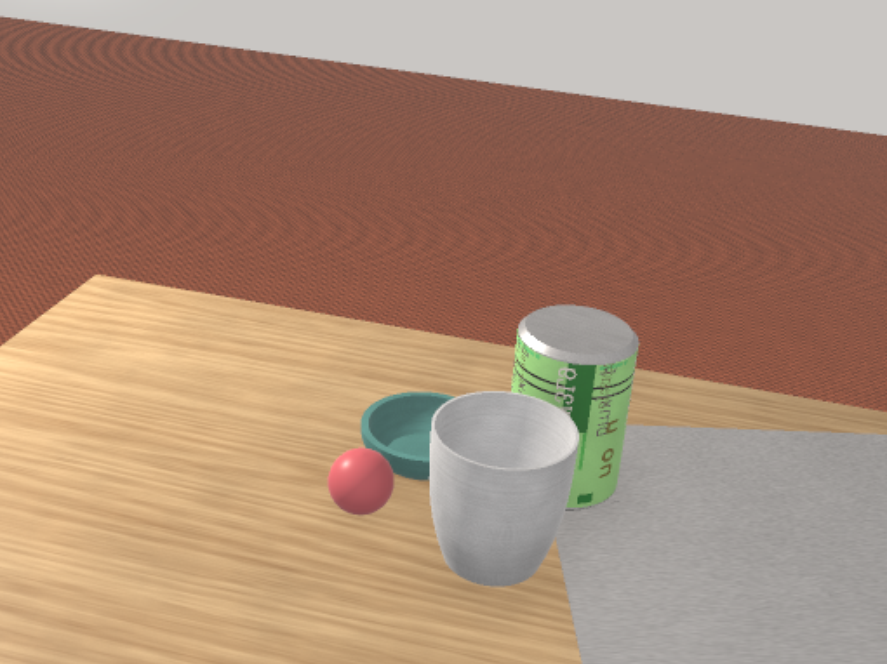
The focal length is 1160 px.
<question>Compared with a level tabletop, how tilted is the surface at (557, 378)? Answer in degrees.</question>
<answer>90°.</answer>
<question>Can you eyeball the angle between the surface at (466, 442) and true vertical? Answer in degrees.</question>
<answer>4°.</answer>
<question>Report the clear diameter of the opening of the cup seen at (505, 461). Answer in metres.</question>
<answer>0.078 m.</answer>
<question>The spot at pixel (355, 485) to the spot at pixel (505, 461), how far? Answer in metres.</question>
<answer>0.090 m.</answer>
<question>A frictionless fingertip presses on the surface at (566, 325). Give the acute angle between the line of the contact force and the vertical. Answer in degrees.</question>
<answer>0°.</answer>
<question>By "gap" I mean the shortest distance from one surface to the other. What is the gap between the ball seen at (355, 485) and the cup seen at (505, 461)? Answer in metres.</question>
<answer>0.032 m.</answer>
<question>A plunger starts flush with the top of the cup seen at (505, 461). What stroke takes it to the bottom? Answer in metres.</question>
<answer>0.080 m.</answer>
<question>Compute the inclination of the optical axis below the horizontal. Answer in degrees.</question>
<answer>27°.</answer>
